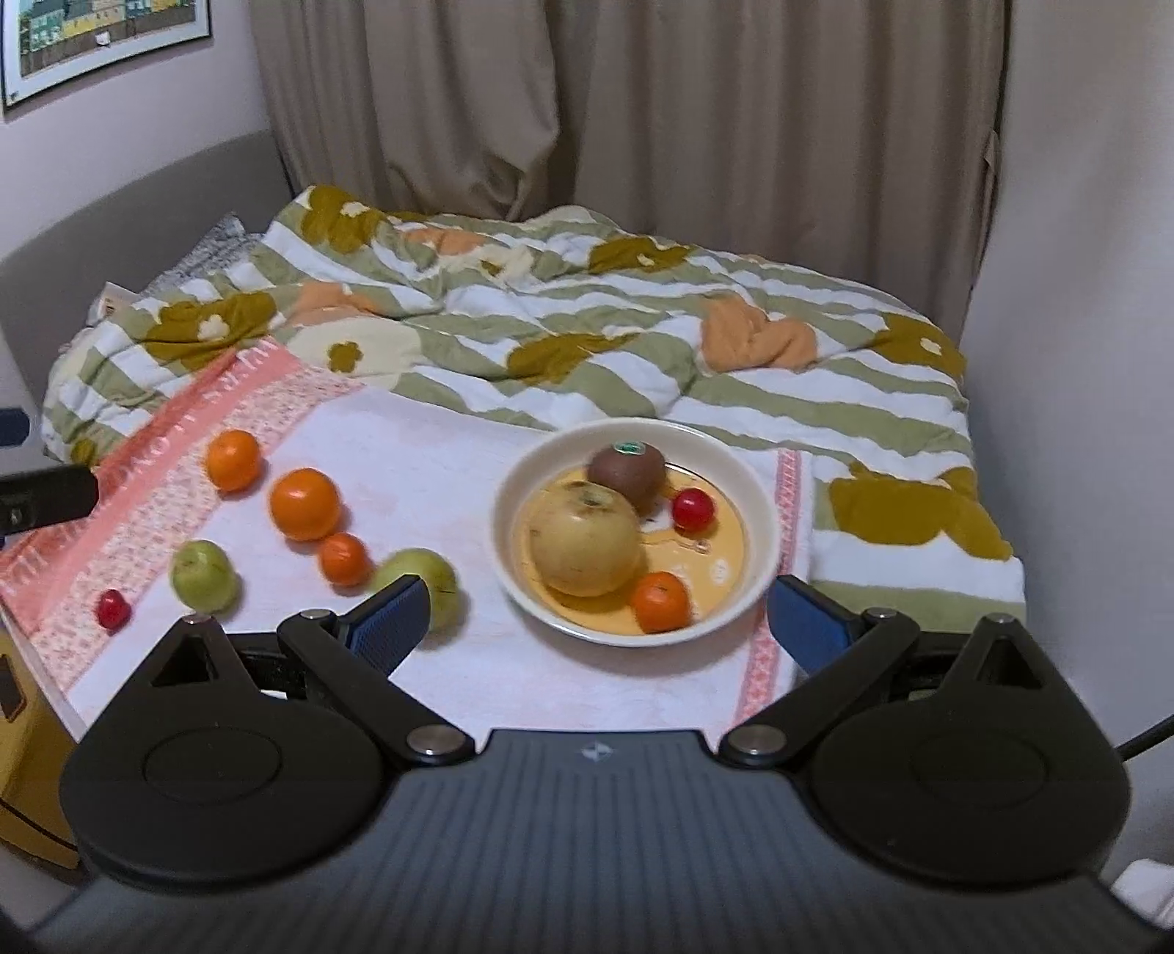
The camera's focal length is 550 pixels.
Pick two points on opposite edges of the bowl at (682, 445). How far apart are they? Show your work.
Real size ≈ 19.4 cm
Opposite edges: (489, 533), (781, 533)
Apparent size = 781 - 489 = 292 px
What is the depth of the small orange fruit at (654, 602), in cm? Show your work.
Real size ≈ 3.4 cm
Opposite edges: (633, 608), (688, 595)
Apparent size = √((688 - 633)² + (608 - 595)²) = 57 px
Depth = focal length · real size / apparent size = 550 · 3.4 / 57 = 32.8 cm
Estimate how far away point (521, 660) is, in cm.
31.6
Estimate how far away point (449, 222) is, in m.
1.418
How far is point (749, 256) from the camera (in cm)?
126.5
